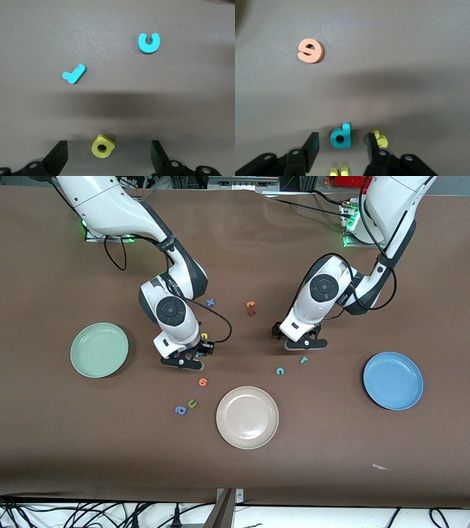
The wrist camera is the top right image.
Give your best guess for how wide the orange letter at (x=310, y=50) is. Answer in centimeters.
Around 2.7 centimetres
